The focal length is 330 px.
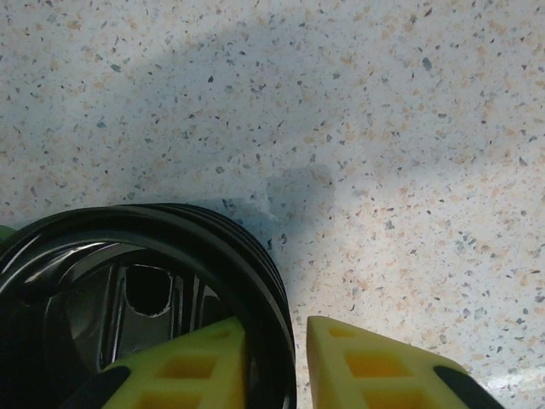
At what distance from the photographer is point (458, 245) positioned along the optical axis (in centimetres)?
14.1

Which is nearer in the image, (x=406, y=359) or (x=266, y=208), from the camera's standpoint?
(x=406, y=359)

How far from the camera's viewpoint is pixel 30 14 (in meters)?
0.152

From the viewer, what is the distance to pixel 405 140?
141 millimetres

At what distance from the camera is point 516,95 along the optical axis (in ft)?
0.451

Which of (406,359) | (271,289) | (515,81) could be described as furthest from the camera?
(515,81)

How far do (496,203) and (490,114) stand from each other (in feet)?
0.122

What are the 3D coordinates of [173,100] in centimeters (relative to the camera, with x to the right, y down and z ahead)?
(-4.5, -4.8, 14.8)

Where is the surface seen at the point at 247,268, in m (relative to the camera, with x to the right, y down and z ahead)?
(-0.007, 0.015, 0.083)

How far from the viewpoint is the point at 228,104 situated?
14.6 cm

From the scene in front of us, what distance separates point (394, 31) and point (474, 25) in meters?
0.033

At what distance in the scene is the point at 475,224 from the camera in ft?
0.459

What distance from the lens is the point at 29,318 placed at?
0.097 metres

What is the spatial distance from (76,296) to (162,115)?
8.3 cm

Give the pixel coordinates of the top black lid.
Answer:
(129, 282)

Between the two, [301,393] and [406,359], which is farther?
[301,393]

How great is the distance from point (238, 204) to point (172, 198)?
3.0cm

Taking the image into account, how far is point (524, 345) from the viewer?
14.0 cm
